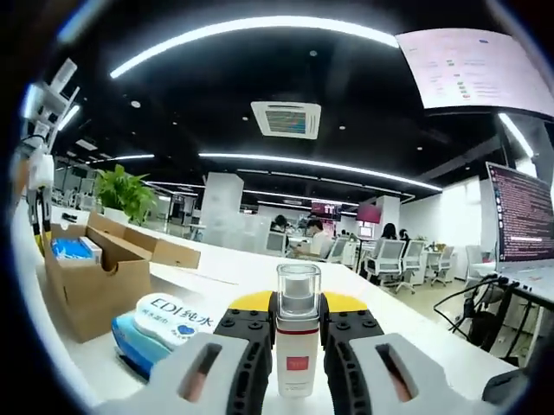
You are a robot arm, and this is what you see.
### How far is the spot at [438, 283] from where the picture was taken? Reply in plain English.
Roughly 2.97 meters from the viewpoint.

### Is the spot at [175, 115] less than 1 meter from the camera? Return a boolean.
False

### Could you tell me how far apart the spot at [416, 119] and the spot at [175, 115] really are? Reply in plain English.
Approximately 3.90 meters.

### From where the camera stands, is the spot at [416, 119] or the spot at [248, 165] closer? Reply in plain English.
Pretty sure it's the spot at [416, 119].

### dist the spot at [185, 98] to the spot at [232, 140]? Reply in plain English.
About 1.35 meters, straight-line.

### What distance separates the spot at [144, 137] from the camera? Reply in plain English.
Maybe 2.92 meters.

